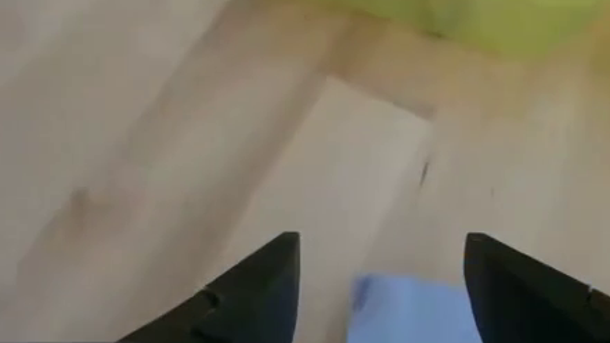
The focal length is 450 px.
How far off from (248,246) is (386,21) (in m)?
0.102

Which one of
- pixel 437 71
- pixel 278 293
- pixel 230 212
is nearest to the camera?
pixel 278 293

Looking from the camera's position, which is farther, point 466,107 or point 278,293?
point 466,107

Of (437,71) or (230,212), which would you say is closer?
(230,212)

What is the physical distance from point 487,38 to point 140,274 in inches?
5.76

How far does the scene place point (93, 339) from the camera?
13.1 centimetres

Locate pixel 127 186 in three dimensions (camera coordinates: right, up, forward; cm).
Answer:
(-5.6, -0.5, 14.8)

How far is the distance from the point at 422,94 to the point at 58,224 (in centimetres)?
12.8

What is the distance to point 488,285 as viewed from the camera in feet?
0.291

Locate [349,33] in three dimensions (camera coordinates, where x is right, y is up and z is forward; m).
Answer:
(0.018, 0.053, 0.172)

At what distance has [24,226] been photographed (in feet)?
0.471

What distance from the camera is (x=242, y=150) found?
0.154 meters

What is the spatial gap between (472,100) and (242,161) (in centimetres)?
8.6

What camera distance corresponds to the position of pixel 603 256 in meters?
0.139

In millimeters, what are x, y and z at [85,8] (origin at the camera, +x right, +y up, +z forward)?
(-82, 61, 175)

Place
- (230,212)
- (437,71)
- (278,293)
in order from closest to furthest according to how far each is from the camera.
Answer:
(278,293) → (230,212) → (437,71)

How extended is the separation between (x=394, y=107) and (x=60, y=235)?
11.6 cm

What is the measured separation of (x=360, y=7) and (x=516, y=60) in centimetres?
6.5

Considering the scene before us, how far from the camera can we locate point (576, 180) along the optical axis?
0.149m

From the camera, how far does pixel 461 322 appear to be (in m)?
0.131

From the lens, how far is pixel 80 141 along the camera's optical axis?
0.154m

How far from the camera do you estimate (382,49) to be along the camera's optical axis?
0.170 metres
